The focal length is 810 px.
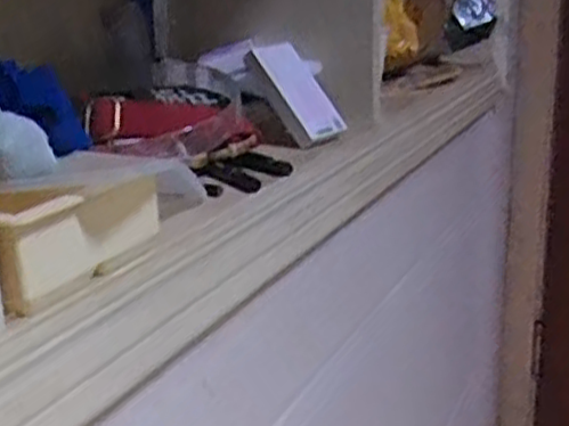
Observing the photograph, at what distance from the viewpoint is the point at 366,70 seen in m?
0.747

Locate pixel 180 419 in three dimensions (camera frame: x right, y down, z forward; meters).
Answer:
(-0.154, 0.307, 1.202)

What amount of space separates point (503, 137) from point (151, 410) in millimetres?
719

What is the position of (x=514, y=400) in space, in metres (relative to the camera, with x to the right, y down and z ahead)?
(0.452, 0.368, 1.611)

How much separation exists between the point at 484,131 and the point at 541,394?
0.565m

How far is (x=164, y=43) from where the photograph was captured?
80.3 centimetres

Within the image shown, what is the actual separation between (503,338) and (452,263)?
0.213 meters

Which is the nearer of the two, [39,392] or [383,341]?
[39,392]

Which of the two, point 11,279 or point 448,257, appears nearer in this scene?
point 11,279

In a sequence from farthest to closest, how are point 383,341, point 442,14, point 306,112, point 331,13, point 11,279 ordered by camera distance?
point 383,341
point 442,14
point 331,13
point 306,112
point 11,279

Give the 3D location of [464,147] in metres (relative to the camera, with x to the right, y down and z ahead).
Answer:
(0.303, -0.111, 1.380)

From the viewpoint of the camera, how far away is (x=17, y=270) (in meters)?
0.337

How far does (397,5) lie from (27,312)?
793 mm

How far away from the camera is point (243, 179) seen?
0.545 m

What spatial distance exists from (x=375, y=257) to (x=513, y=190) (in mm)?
266

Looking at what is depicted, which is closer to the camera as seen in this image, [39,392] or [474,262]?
[39,392]

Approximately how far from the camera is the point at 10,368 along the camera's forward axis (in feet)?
1.093

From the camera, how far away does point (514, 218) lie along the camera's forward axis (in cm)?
146.0

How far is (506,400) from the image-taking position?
1.612m

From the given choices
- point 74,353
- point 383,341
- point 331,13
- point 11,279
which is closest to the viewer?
point 11,279

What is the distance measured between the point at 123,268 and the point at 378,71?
42.3cm

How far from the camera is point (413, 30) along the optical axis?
1.010 meters

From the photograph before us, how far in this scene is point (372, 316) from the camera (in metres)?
1.471
